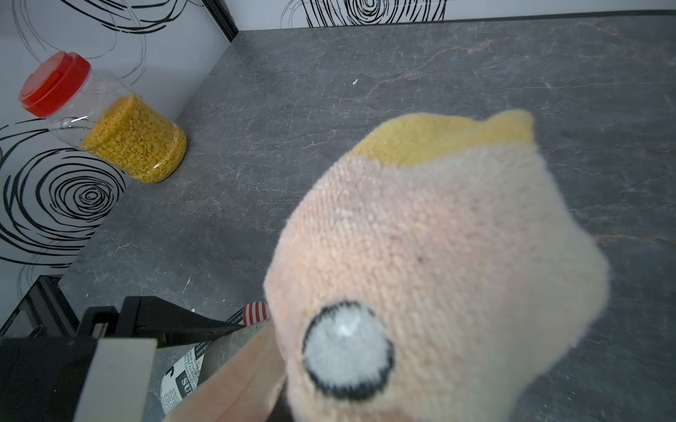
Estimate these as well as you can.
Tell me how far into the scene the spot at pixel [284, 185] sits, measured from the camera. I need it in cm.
Looks like 38.1 centimetres.
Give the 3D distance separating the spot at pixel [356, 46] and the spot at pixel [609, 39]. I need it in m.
They're about 0.350 metres apart.
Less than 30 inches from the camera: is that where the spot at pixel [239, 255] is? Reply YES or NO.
YES
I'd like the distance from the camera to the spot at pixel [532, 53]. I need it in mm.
Close to 319 millimetres.
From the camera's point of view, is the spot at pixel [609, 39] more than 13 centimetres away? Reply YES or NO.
YES
